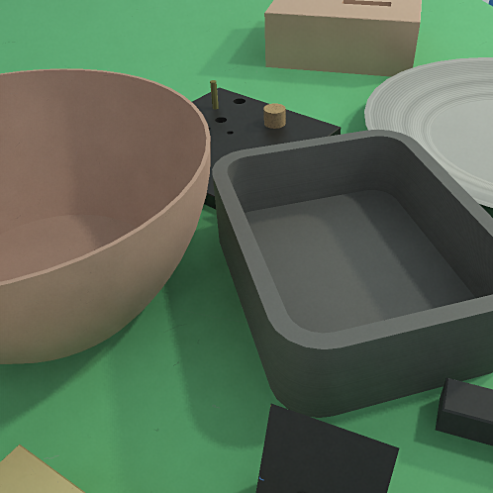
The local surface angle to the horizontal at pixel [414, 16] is 0°.
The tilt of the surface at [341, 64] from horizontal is 90°.
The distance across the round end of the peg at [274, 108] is 1.6 centimeters.
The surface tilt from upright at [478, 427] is 0°.
